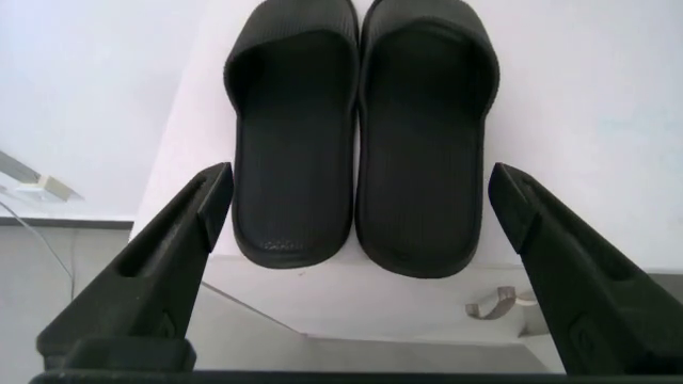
For this image, determine the depth of pixel x=352, y=246.
(1) 0.082 meters
(2) 0.052 meters
(3) 0.206 meters
(4) 0.130 meters
3
Pixel x=234, y=361 farther than pixel x=578, y=201 by?
(1) 0.345 meters
(2) 0.537 meters
(3) 0.834 meters
2
What is the depth value of pixel x=274, y=363?
(1) 1.179 meters
(2) 1.913 meters
(3) 0.448 meters
(4) 0.727 meters
4
How far back from the lens is pixel x=245, y=210?
(1) 0.373 meters
(2) 0.198 meters
2
